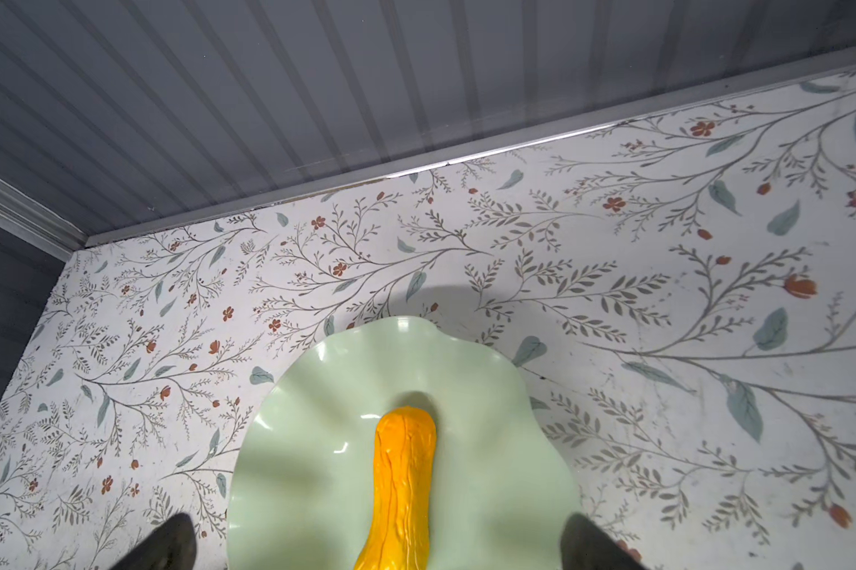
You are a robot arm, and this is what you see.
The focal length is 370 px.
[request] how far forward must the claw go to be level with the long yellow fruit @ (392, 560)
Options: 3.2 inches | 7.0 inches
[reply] 3.2 inches
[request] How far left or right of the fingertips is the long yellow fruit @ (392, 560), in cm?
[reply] right by 1.0 centimeters
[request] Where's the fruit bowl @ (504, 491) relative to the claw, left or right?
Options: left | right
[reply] right
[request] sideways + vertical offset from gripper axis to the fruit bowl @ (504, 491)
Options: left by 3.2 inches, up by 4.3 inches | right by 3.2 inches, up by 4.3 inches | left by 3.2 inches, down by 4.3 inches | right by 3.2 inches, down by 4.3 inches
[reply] right by 3.2 inches, down by 4.3 inches
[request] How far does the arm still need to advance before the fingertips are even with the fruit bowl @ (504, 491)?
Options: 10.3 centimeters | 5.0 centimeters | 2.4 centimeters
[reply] 10.3 centimeters
